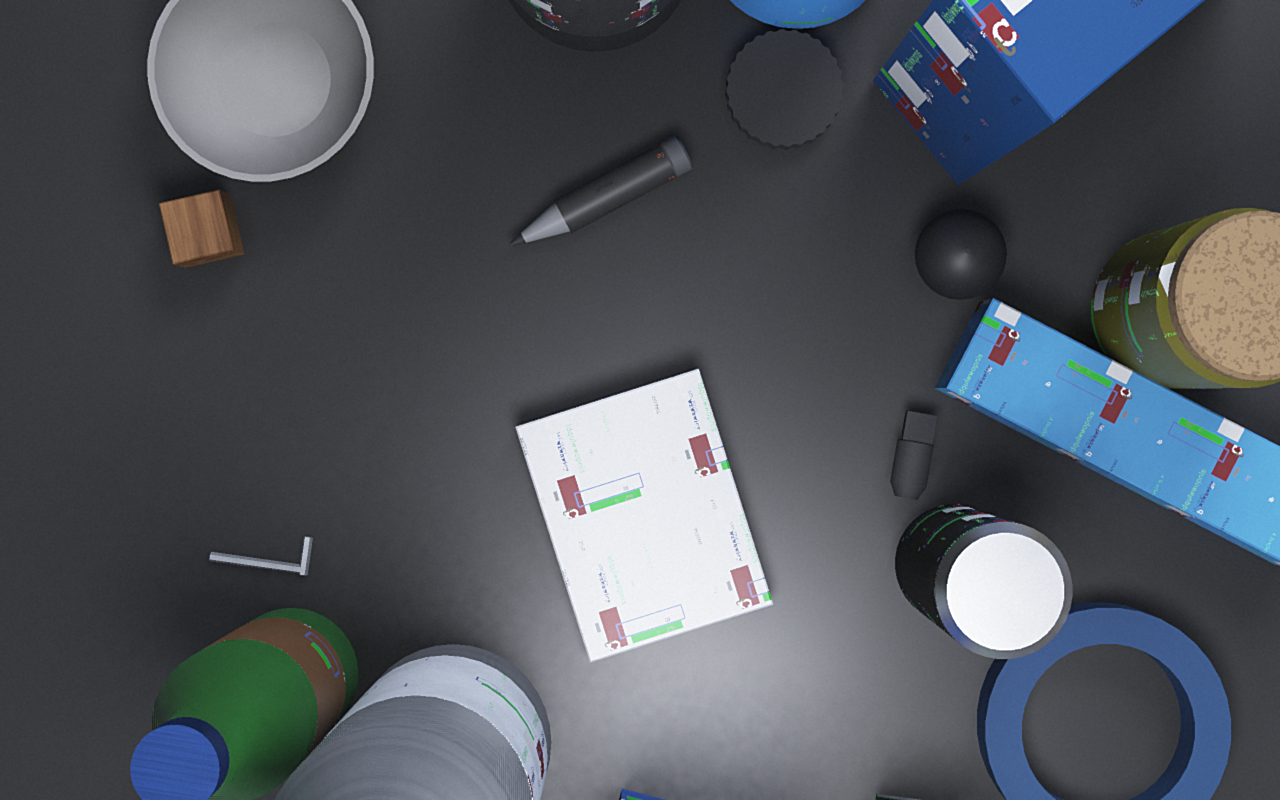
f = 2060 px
**Question:** How far is the bowl at pixel (260, 82) from where the picture was taken? Answer in cm. No need to be exact. Digits only.
**Answer:** 92

**Question:** Need the farther of the plug at pixel (913, 455) and the jar at pixel (1196, 302) from the camera.
**Answer:** plug

**Question:** How far is it from the plug at pixel (913, 455) over to the ball at pixel (960, 254)? Answer in cm. No need to be exact. Digits only.
**Answer:** 9

**Question:** Measure the straight-line distance from the bowl at pixel (260, 82) to the jar at pixel (1196, 302). Answer in cm. No need to be exact. Digits only.
**Answer:** 42

**Question:** Checking: how far is point (738, 571) from point (1231, 489)? Answer in cm. No need to be exact. Digits only.
**Answer:** 21

**Question:** What's the depth of point (1271, 483) in this frame? Answer in cm. No need to be exact. Digits only.
**Answer:** 88

**Question:** If you stretched a string from point (528, 706) straight to point (1271, 483), how long would it be? Answer in cm. No need to be exact. Digits only.
**Answer:** 33

